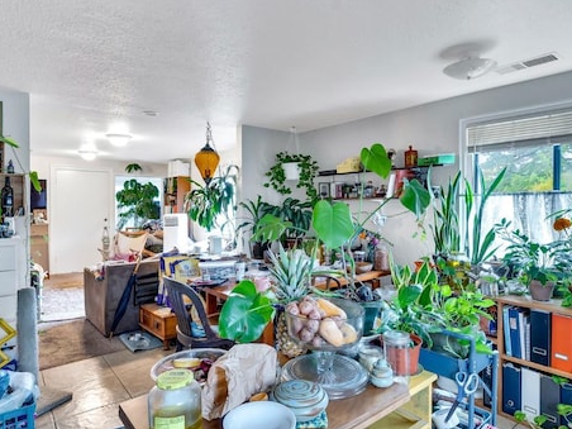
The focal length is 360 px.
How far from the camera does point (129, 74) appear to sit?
2.60 m

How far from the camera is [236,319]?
3.57 ft

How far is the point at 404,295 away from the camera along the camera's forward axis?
1.49 meters

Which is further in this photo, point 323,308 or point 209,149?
point 209,149

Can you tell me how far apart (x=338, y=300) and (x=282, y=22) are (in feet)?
4.67

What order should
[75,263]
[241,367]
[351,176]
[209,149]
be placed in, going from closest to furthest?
[241,367], [209,149], [351,176], [75,263]

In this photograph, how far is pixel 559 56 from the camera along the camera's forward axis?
2.24 metres

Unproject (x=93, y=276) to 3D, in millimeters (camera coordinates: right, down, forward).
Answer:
(-2113, 677, 4068)

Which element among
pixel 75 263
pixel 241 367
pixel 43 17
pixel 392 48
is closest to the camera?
pixel 241 367

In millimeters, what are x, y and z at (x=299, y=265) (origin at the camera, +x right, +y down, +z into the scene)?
(47, 173, 1250)

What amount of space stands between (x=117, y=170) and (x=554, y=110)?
7.53 meters

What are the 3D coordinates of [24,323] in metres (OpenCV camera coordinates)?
(-1.78, 0.74, 2.56)

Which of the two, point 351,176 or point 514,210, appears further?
point 351,176

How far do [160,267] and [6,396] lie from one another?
1.91 m

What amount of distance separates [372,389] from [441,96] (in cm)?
280

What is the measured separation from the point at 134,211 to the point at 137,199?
0.29m

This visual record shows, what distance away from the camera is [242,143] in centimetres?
423

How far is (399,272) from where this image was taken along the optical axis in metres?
2.00

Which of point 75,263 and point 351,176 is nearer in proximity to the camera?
point 351,176

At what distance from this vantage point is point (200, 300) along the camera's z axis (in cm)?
236

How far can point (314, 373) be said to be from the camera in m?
1.16

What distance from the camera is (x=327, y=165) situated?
14.4ft

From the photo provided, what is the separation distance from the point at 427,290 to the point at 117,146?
5441mm
